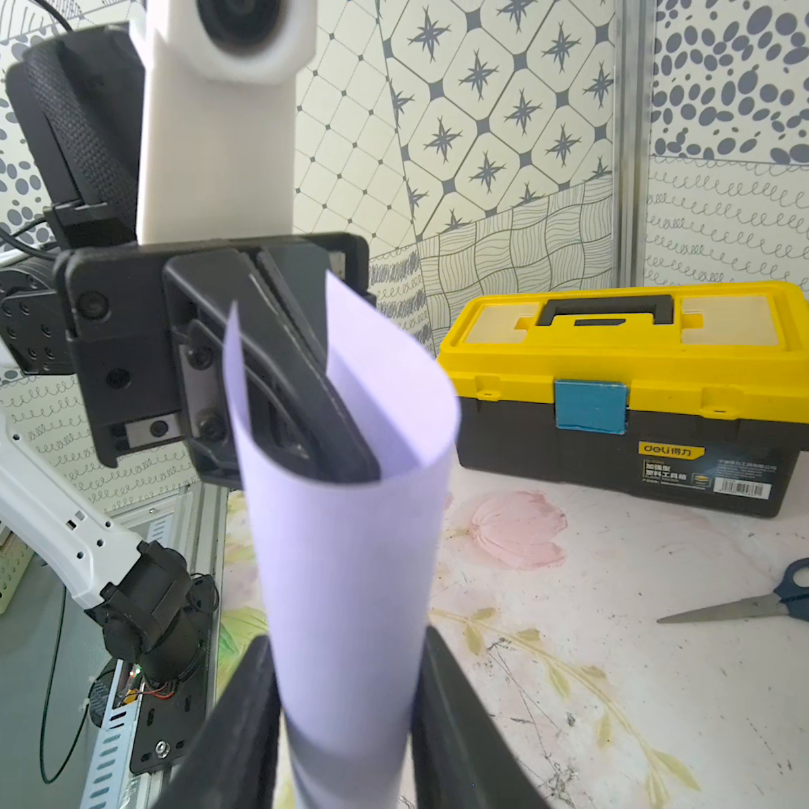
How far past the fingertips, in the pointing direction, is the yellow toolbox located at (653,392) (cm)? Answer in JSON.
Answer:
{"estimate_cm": 32.5}
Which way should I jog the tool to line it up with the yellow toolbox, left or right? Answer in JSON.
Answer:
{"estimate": "right"}
